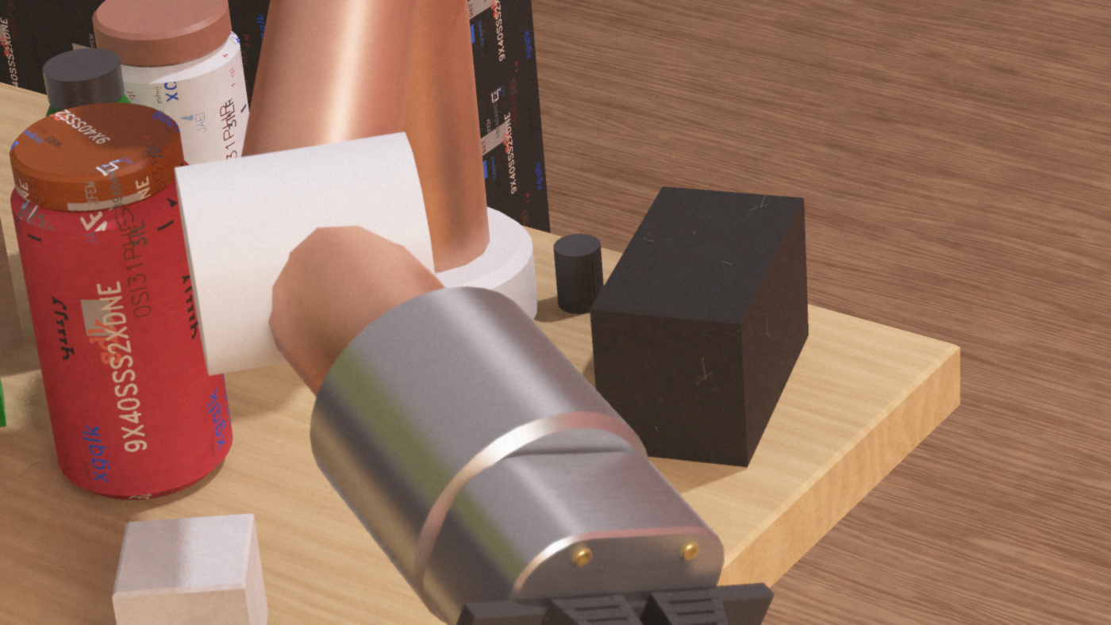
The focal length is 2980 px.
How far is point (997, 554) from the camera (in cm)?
246.2
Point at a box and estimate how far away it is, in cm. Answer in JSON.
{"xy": [704, 322], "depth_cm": 106.3}
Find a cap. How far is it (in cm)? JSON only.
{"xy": [578, 272], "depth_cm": 118.7}
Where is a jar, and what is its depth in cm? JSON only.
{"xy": [116, 301], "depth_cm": 105.2}
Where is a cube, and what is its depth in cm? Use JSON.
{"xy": [190, 573], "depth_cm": 98.0}
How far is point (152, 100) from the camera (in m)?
1.20
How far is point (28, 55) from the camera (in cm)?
272.5
